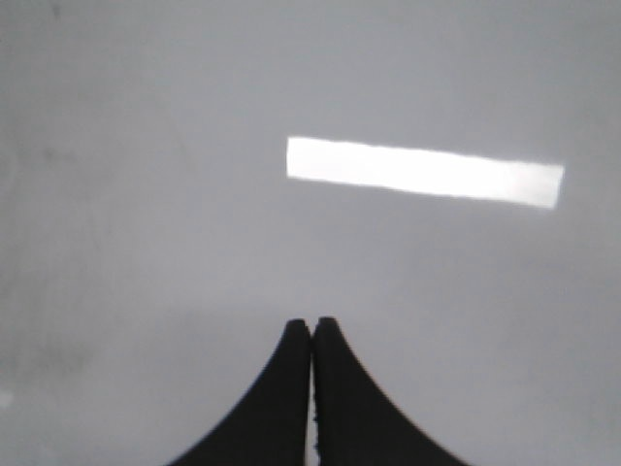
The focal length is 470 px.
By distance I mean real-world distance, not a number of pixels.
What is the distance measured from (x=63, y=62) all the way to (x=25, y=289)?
0.115 metres

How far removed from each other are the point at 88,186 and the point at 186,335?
0.085 m

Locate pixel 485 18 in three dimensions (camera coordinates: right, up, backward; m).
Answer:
(0.087, 0.103, -0.242)

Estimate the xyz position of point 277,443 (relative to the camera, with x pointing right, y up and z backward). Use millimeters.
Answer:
(-5, -31, -68)

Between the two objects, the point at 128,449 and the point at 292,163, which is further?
the point at 292,163

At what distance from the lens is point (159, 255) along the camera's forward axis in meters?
0.210

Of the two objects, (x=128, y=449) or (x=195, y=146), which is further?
(x=195, y=146)

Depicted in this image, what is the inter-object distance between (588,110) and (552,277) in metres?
0.084

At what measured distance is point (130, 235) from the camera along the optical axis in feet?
0.701

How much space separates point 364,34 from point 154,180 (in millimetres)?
127

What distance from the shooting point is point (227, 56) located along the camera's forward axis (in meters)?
0.240

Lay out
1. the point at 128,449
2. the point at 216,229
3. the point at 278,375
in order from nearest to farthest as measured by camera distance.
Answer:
the point at 278,375 < the point at 128,449 < the point at 216,229

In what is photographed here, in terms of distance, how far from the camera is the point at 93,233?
214 mm

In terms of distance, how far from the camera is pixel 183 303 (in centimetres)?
20.4

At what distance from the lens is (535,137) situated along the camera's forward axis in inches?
8.72

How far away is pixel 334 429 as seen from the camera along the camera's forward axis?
2.89 inches

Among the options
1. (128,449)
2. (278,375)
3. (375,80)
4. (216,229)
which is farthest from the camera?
(375,80)

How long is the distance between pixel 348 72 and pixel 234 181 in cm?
7.9

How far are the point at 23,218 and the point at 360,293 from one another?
0.510ft

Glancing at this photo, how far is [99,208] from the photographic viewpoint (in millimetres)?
218

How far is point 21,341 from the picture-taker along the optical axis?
0.655ft

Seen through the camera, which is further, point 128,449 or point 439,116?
point 439,116

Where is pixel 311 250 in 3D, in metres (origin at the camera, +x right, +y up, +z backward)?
(-0.001, -0.012, -0.209)
